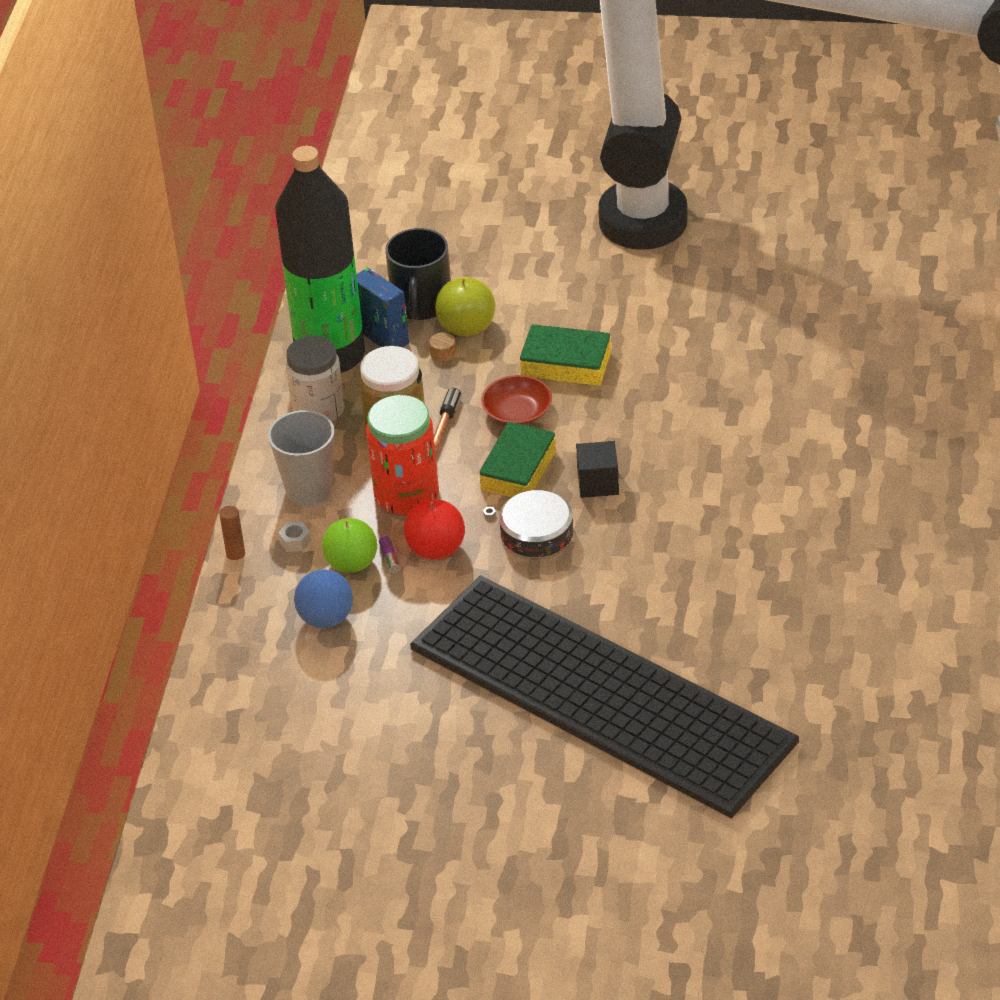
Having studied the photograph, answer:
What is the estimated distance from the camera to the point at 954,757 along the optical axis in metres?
3.155

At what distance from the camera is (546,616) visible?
10.876 feet

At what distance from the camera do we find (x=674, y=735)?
317.7 cm

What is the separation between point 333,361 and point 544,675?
1.720ft

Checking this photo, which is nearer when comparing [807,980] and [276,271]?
[807,980]

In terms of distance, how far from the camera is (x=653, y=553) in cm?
340.2

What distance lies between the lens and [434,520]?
132.71 inches

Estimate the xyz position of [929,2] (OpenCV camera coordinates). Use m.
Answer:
(0.513, -0.594, 3.511)

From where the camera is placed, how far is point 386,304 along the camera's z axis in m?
3.621

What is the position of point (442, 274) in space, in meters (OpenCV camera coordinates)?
(-0.072, -0.283, 3.692)

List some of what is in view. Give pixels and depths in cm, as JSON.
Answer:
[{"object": "cylinder", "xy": [232, 532], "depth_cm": 339.9}, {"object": "box", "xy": [382, 310], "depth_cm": 363.6}]

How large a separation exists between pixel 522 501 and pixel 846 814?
1.874 ft

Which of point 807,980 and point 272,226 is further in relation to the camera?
point 272,226

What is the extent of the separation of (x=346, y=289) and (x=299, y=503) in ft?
0.921

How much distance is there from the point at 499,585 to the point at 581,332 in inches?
16.80

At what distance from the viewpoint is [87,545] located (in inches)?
167.01

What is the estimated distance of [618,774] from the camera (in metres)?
3.164

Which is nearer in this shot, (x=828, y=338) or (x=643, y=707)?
(x=643, y=707)
